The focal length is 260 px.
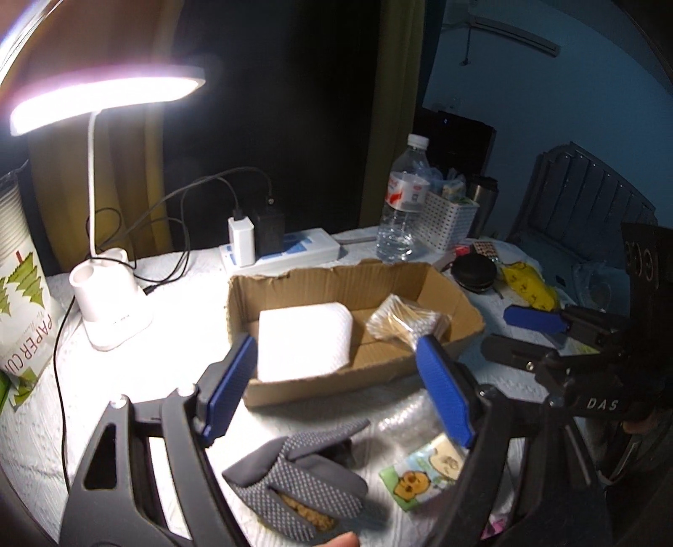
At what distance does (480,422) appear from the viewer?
6.2cm

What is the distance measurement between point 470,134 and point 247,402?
1957 mm

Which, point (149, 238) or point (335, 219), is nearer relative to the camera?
point (149, 238)

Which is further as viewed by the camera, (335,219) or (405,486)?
(335,219)

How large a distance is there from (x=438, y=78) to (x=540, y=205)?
132.7 centimetres

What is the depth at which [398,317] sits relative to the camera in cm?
28.9

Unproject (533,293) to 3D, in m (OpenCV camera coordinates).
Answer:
(0.380, 0.040, 0.382)

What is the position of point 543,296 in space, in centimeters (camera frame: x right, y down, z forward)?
(39.4, 4.7, 36.5)

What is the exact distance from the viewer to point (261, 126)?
0.67m

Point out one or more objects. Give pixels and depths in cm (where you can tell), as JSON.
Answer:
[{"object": "lit desk lamp", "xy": [109, 298]}, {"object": "grey dotted glove", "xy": [294, 480], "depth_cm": 13.3}, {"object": "paper-cup pack", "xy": [21, 311]}, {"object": "cardboard box", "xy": [462, 306], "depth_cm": 28.8}, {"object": "small cartoon packet", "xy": [428, 467], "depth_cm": 14.4}]

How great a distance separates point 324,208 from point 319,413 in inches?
35.63

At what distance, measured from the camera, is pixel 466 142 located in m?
1.49

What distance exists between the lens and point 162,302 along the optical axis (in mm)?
290

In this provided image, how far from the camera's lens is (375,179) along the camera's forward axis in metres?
0.99

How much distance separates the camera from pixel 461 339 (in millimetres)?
231

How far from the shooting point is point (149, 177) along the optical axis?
365 mm

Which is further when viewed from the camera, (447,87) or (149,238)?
(447,87)

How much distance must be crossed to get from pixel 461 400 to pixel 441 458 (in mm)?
128
